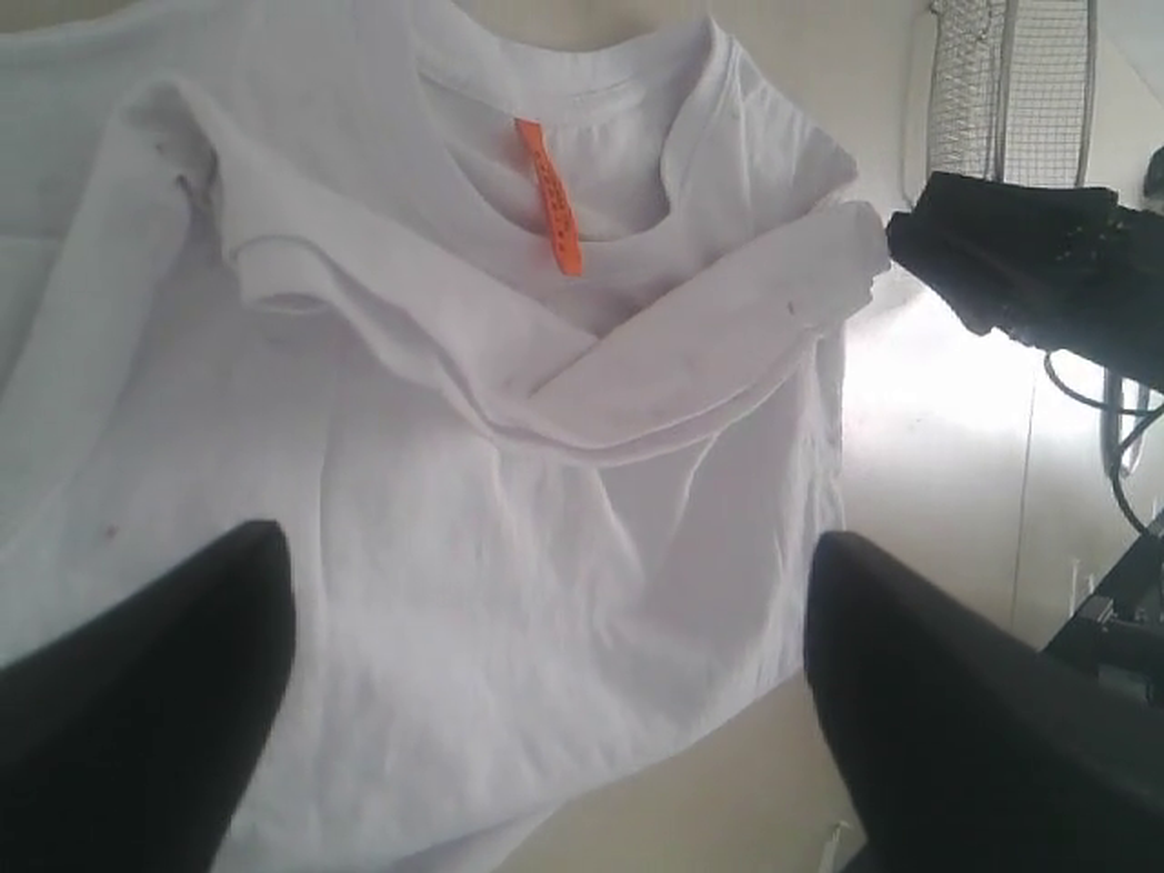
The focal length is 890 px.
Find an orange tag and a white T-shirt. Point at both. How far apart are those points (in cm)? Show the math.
Orange tag: pixel (559, 217), depth ≈ 30.7 cm
White T-shirt: pixel (548, 486), depth ≈ 33.6 cm
Difference in the image plane ≈ 9.5 cm
Depth difference = 33.6 - 30.7 = 2.9 cm
Distance = √(difference in the image plane² + depth difference²) = √(9.5² + 2.9²) = 9.9 cm
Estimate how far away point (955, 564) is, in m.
0.747
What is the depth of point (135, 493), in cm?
21.9
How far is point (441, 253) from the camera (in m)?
0.273
